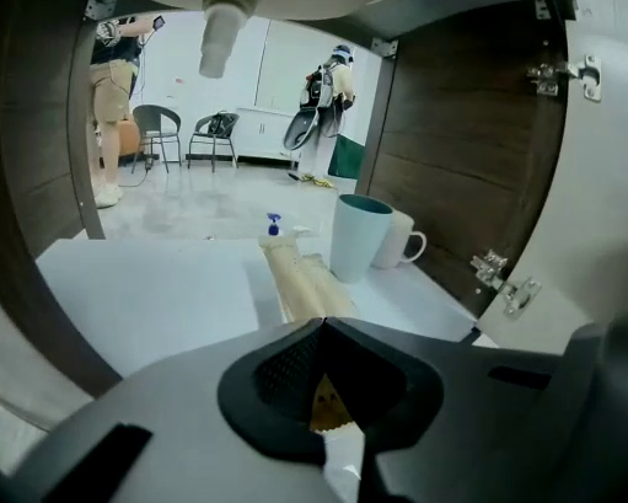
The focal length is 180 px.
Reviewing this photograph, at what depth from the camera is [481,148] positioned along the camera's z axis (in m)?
0.20

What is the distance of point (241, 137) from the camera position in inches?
78.91

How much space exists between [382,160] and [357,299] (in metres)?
0.35

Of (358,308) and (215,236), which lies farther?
(215,236)

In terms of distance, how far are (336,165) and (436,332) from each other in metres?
2.70

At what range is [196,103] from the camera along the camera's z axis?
185.1 cm

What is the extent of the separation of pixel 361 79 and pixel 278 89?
1546 millimetres

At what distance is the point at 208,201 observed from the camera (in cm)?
108.2

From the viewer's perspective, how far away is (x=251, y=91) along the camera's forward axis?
2055 mm

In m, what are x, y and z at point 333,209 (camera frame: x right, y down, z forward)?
(0.139, -0.294, 1.275)

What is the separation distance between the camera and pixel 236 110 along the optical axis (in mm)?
1785

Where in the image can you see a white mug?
(407, 240)

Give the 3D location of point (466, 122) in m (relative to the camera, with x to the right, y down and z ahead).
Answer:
(0.249, -0.203, 0.204)

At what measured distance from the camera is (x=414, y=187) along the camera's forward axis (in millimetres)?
334

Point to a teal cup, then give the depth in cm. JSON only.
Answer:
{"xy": [359, 237], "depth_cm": 22.0}

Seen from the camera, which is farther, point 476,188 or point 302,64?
point 302,64

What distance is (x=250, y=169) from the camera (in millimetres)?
2111

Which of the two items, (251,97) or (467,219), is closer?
(467,219)

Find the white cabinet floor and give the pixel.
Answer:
(144, 287)

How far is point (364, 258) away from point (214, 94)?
3.10 meters

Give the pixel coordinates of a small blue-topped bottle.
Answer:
(274,224)
